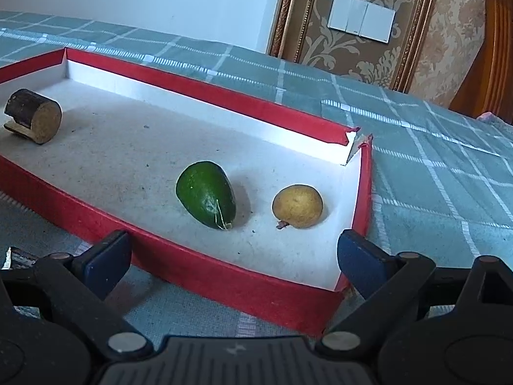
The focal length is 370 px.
(1) In standard pixel coordinates, does the avocado @ 205,194 have a smaller x-coordinate than the small yellow fruit @ 298,206?
Solution: Yes.
(2) As a shutter curtain closes across the frame starting from the left, which is hidden last, the small yellow fruit @ 298,206 or the avocado @ 205,194?
Solution: The small yellow fruit.
